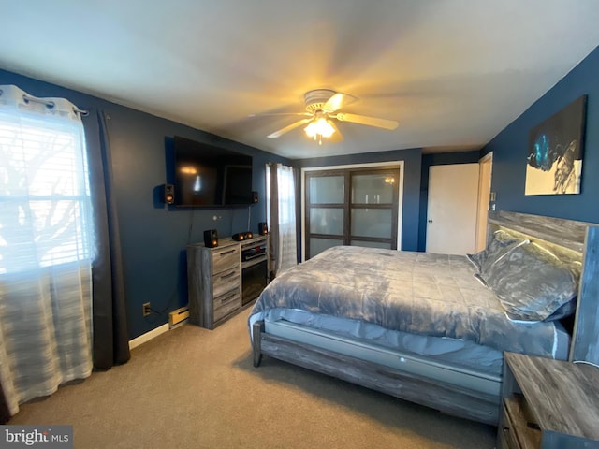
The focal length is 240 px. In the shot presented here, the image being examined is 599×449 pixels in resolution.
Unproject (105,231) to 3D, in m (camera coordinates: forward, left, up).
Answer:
(1.99, 1.59, -0.06)

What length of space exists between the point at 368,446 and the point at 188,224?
2.62 m

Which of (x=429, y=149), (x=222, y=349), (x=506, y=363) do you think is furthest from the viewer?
(x=429, y=149)

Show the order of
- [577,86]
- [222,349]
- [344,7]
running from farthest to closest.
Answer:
[222,349] → [577,86] → [344,7]

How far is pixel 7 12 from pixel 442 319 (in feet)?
9.06

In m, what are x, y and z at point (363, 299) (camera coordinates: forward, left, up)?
(1.74, -0.46, -0.54)

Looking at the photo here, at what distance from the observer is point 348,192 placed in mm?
4746

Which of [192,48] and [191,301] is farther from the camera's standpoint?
[191,301]

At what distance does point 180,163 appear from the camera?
2615mm

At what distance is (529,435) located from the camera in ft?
3.59

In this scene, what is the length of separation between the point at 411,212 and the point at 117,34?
164 inches

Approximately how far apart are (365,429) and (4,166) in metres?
2.83

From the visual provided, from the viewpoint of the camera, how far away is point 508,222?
2.46 metres

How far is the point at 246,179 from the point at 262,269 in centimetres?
136

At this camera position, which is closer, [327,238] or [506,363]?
[506,363]

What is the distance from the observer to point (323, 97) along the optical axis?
190 centimetres

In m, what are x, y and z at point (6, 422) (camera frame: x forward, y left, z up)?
(1.53, 1.84, -1.24)

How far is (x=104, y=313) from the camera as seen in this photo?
2010 millimetres

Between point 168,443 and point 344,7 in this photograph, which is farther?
point 168,443

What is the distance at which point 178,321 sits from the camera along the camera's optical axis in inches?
109

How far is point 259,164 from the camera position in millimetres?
4141

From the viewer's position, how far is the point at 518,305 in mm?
1443

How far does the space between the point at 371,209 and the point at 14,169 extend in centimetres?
443
